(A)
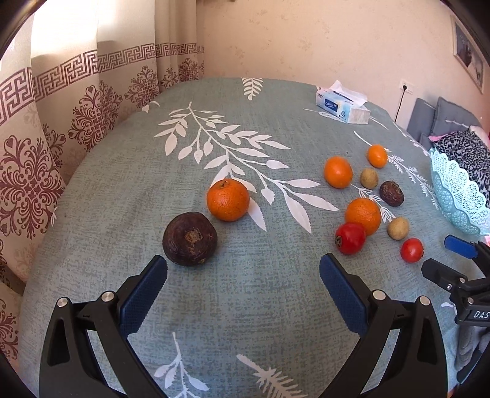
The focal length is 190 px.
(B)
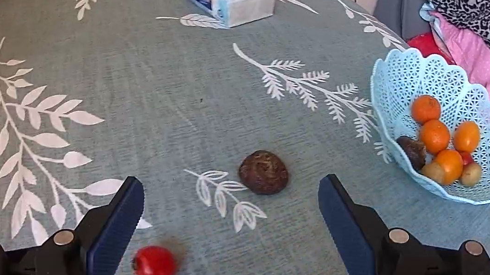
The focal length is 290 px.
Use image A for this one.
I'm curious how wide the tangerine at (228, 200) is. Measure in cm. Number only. 3.8
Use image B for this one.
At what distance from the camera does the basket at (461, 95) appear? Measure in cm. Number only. 29.4
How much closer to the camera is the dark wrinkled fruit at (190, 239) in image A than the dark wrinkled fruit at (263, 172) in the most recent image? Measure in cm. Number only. 9.2
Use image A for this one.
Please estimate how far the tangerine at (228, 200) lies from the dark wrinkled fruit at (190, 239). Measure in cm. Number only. 4.6
